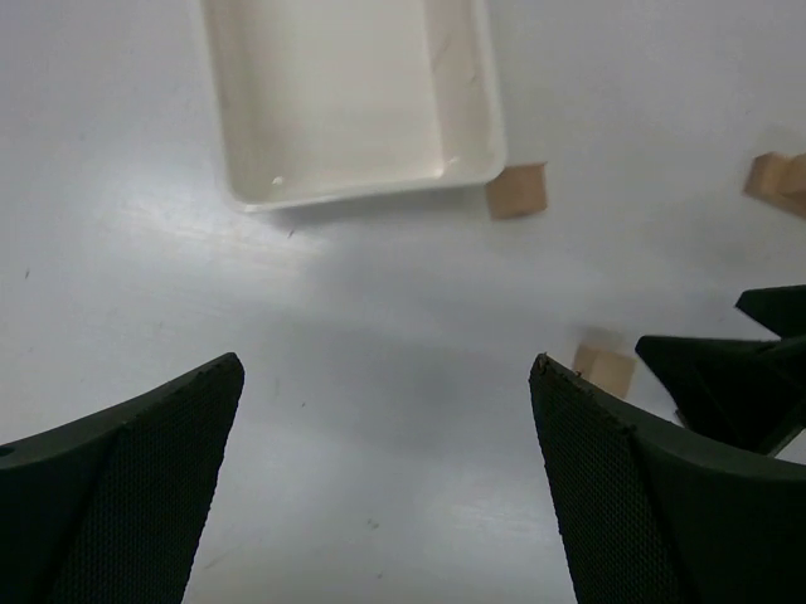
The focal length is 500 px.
Operator check: the white tray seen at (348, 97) left or right of TCP? Answer: Left.
How far does the hand need to go straight ahead to be even with the white tray? Answer: 9.1 inches.
